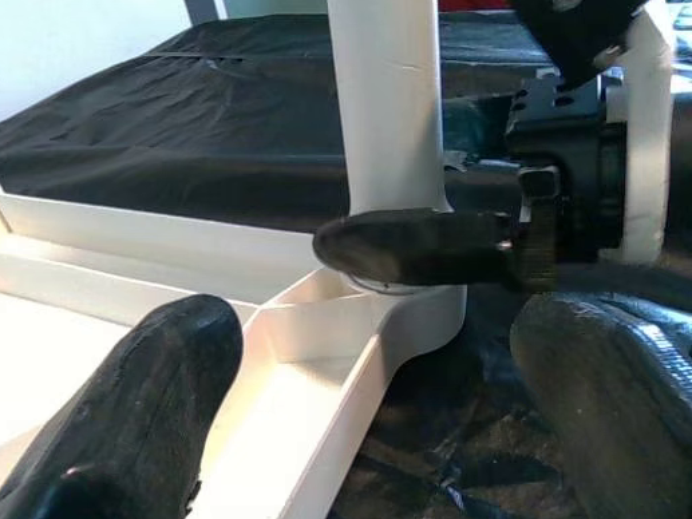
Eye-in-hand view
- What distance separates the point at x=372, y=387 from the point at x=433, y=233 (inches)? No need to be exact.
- roughly 2 inches
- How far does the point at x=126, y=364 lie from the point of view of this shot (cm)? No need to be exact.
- roughly 7 centimeters
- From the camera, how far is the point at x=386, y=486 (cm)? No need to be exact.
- roughly 18 centimeters
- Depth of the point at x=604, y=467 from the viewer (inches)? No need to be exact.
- roughly 3 inches
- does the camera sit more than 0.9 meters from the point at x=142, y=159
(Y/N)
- N
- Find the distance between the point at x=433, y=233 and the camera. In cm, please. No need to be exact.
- roughly 18 centimeters
